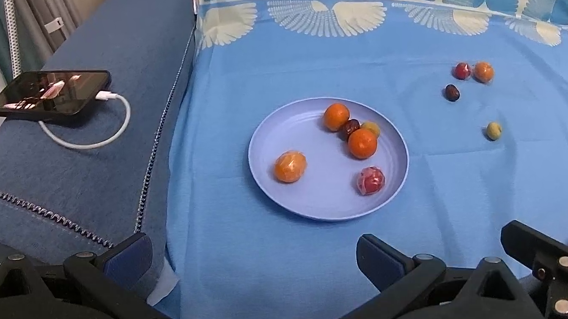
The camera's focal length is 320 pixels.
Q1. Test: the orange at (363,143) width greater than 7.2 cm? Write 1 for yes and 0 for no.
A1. 0

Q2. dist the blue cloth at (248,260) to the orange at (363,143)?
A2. Roughly 19.3 cm

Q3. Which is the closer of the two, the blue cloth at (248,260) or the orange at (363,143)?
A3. The blue cloth

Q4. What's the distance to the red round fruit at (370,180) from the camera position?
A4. Roughly 33.5 cm

